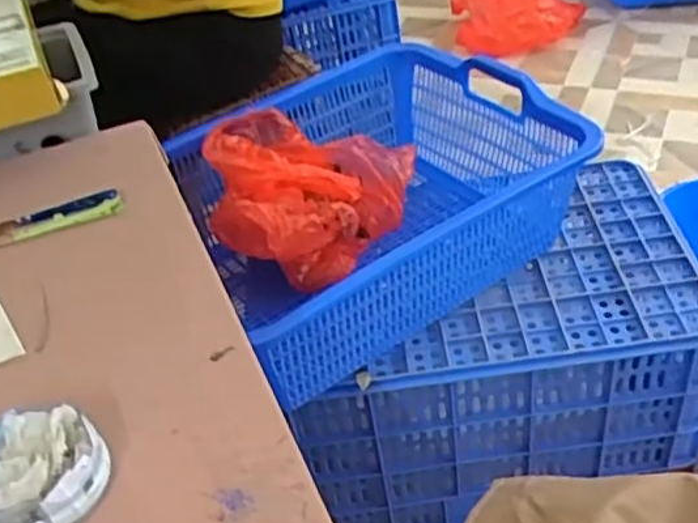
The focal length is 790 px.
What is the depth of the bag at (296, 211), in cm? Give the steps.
Opposite edges: (201, 151), (416, 151)
Real size ≈ 26.5 cm
Size in pixels = 416 - 201 = 215 px
Distance from the camera = focal length * real size / size in pixels = 790 * 26.5 / 215 = 97.4 cm
